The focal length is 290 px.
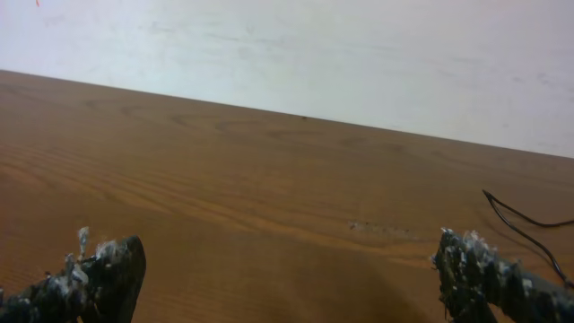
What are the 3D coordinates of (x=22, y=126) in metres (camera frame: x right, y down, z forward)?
(-0.449, -0.059, 0.495)

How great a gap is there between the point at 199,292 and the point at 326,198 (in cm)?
19.7

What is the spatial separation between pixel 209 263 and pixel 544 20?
24.38 inches

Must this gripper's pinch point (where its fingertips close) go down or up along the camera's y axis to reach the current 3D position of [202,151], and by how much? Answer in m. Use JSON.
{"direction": "up", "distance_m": 0.049}

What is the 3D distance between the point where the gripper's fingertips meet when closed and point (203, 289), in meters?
0.205

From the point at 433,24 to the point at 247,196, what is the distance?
0.428 metres

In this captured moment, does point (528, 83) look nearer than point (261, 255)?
No

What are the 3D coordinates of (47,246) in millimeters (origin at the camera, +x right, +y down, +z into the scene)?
(-240, 87, 292)

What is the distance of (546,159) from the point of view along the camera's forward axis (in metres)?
0.538

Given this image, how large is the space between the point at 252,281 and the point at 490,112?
21.09 inches

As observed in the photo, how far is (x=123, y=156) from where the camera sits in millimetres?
439

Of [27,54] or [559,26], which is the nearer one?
[559,26]

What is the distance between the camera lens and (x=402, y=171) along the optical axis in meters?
0.462

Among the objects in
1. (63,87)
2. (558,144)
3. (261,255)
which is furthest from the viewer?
(63,87)

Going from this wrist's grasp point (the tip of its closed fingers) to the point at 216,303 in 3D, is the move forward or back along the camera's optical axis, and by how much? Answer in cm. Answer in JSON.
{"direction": "forward", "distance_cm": 16.1}

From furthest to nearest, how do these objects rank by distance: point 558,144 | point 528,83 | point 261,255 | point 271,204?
point 558,144
point 528,83
point 271,204
point 261,255

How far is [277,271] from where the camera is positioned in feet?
0.949

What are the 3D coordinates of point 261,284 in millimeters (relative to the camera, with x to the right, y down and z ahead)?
(-22, 118, 274)

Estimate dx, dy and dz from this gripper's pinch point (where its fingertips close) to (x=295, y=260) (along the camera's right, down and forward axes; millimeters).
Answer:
(12, 69, 207)

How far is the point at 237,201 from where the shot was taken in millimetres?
373

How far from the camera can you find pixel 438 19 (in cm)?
48.9

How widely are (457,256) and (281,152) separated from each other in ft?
1.337

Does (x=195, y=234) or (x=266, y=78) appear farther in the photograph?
(x=266, y=78)

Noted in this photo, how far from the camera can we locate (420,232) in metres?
0.349

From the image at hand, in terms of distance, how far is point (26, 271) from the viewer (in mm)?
268

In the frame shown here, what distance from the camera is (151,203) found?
0.358 m

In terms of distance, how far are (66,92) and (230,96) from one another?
362mm
